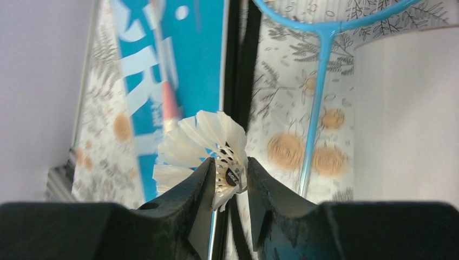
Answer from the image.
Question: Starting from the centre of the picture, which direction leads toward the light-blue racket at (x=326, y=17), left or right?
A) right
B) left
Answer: A)

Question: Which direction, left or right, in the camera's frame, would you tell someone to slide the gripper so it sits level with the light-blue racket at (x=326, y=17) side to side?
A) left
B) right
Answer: B)

